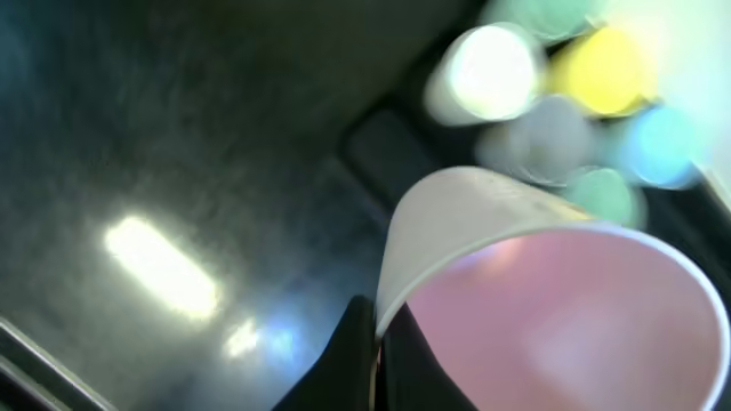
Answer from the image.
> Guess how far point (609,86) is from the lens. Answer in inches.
12.2in
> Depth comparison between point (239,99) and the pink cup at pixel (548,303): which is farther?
point (239,99)
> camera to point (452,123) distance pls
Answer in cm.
34.7cm
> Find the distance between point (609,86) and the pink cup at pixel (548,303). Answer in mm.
264mm
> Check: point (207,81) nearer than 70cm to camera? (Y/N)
Y
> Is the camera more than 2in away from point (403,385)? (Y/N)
Y
